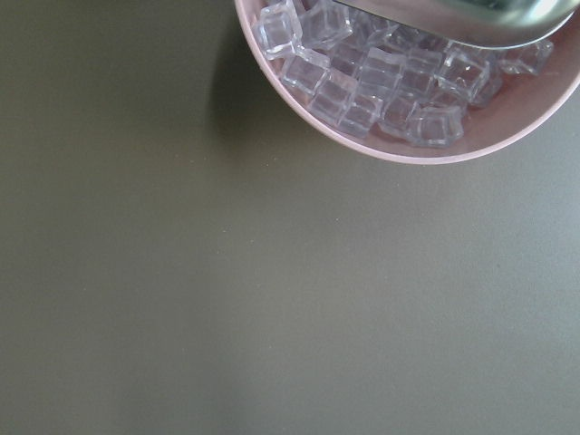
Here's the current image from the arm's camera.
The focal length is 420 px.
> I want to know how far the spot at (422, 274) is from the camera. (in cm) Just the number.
32.0
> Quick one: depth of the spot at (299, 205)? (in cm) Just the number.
30.9
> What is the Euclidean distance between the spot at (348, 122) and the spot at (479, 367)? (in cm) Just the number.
22.0
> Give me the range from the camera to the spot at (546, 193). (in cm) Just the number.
32.3
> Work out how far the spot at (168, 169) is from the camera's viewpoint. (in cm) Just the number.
30.0
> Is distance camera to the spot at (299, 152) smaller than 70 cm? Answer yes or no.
Yes
